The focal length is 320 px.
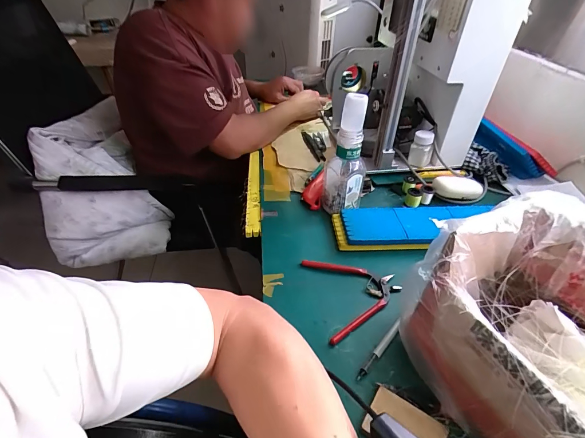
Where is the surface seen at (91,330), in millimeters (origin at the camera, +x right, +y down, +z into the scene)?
(-147, 82, 237)

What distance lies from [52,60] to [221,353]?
1.09m

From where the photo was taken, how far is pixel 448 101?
1.998ft

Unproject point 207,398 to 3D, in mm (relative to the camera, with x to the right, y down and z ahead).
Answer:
(-129, 273, 490)

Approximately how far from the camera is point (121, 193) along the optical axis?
680mm

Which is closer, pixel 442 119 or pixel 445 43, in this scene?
pixel 445 43

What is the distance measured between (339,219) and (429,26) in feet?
1.30

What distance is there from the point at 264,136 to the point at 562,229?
1.819ft

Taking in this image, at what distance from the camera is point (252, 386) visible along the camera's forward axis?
0.903 ft

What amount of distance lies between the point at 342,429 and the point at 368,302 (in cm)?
21.7

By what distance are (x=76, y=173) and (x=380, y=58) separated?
2.272 ft

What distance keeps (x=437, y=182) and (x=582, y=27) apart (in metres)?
0.51

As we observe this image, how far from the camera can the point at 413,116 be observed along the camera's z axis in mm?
701

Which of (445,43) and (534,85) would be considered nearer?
(445,43)

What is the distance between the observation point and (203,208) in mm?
721

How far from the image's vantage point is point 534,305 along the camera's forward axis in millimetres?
341

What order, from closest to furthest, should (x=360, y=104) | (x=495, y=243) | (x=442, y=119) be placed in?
(x=495, y=243)
(x=360, y=104)
(x=442, y=119)

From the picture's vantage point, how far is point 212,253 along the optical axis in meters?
0.85

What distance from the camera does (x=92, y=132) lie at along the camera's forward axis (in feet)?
2.61

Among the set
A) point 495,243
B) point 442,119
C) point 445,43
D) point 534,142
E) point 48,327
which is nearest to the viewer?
point 48,327

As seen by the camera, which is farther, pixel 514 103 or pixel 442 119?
pixel 514 103

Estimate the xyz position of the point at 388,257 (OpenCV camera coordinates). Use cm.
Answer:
(15.1, 6.0, 50.6)

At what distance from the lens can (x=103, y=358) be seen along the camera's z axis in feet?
0.77
